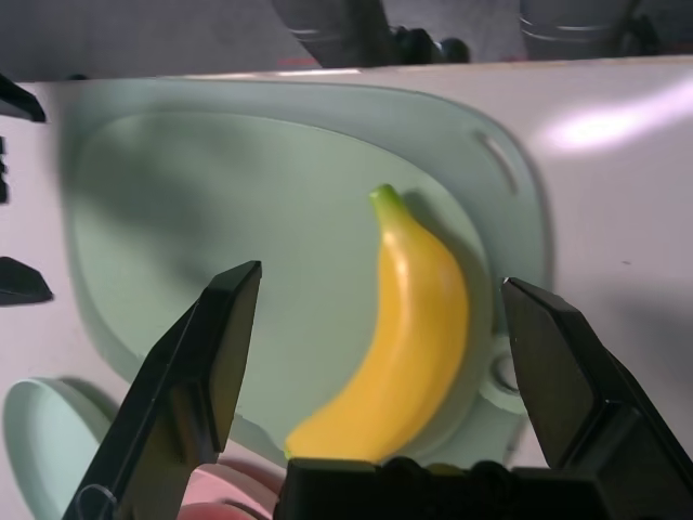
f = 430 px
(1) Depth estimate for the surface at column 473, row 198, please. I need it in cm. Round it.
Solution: approx. 17 cm
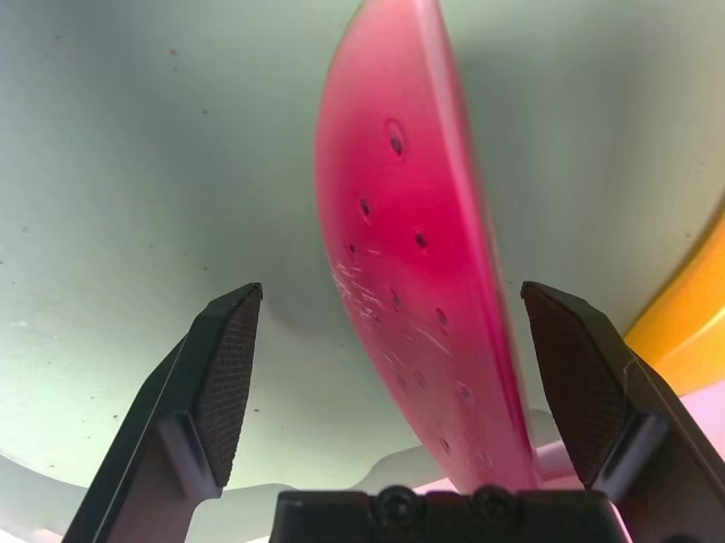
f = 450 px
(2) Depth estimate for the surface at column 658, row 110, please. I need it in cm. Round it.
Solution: approx. 14 cm
